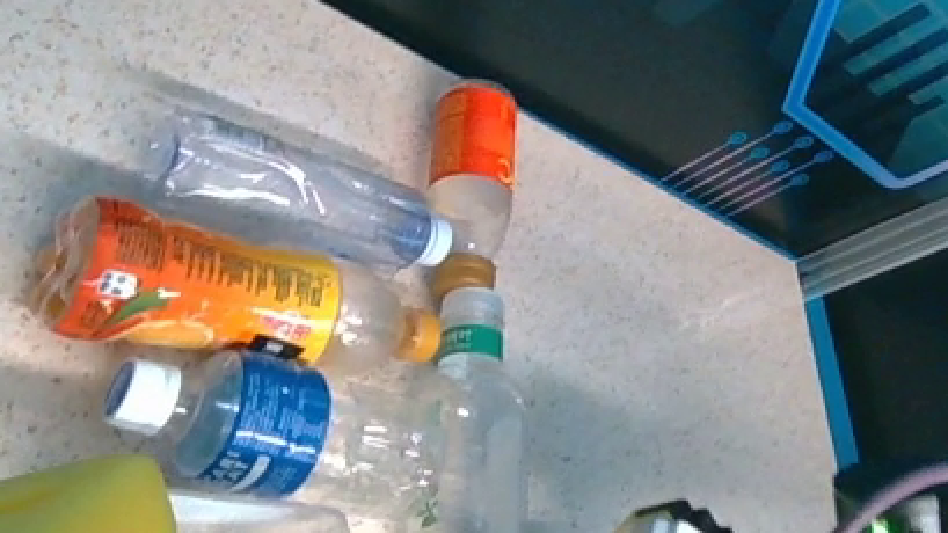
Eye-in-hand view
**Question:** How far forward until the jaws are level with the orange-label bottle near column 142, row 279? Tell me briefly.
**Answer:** Close to 256 millimeters.

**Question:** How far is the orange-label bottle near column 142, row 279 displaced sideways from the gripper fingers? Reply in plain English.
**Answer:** 206 millimeters to the left to line up with the orange-label bottle near column 142, row 279.

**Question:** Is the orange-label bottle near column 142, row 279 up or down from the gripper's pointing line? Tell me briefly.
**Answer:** You'd move down.

